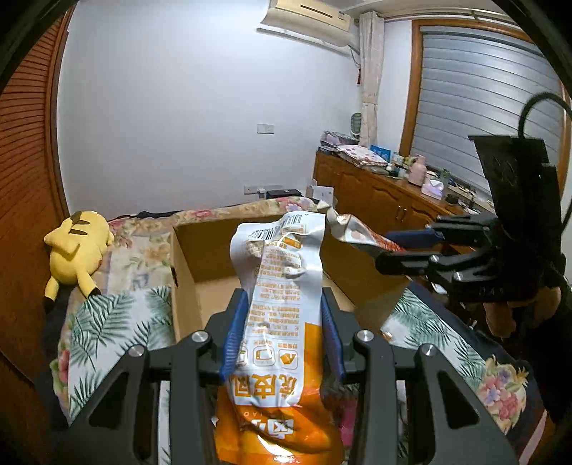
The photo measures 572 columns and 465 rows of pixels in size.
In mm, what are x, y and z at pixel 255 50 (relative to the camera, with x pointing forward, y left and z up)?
(1384, 248, 1625)

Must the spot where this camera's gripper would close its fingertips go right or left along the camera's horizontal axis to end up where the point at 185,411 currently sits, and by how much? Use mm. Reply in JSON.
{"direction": "left", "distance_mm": 28}

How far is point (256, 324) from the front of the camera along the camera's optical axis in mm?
103

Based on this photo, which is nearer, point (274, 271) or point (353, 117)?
point (274, 271)

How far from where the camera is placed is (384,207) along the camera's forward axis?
5.101ft

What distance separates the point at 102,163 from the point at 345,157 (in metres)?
2.15

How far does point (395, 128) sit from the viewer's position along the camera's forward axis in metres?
1.68

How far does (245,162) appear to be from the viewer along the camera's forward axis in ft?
6.43

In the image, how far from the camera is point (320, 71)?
171.7 centimetres

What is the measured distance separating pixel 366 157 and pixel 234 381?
1859 mm

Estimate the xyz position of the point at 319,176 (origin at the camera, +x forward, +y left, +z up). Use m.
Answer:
(2.260, -0.373, 0.652)

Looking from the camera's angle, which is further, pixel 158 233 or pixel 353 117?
pixel 353 117

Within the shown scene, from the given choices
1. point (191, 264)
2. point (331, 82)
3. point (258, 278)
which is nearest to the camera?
point (258, 278)

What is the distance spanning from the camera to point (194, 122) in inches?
60.82

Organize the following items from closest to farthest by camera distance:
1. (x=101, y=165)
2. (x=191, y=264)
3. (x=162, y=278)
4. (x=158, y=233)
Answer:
1. (x=191, y=264)
2. (x=162, y=278)
3. (x=158, y=233)
4. (x=101, y=165)

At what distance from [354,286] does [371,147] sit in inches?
75.37

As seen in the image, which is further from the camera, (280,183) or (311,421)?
(280,183)

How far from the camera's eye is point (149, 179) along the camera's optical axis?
1599mm

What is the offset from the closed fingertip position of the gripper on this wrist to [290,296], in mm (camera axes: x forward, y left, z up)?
(-17, -4, 4)

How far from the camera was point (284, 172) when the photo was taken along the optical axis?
86.86 inches

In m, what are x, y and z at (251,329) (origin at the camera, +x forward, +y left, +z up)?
(0.101, 0.016, -0.045)

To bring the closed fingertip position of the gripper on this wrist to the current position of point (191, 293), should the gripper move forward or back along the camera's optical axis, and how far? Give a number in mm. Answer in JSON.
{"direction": "forward", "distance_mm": 194}

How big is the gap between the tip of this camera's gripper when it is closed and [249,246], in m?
0.04

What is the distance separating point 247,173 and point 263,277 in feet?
6.70

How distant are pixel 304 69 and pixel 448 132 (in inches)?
56.44

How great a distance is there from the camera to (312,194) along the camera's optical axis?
216.1 centimetres

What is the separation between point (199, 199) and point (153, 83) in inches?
46.05
